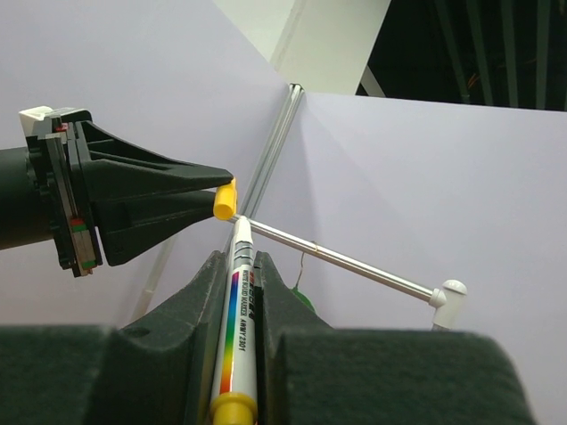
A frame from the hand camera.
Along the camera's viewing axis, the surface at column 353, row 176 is 88.2 cm out.
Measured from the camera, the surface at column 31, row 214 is 19.2 cm away.
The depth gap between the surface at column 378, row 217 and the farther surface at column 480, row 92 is 210.2 cm.
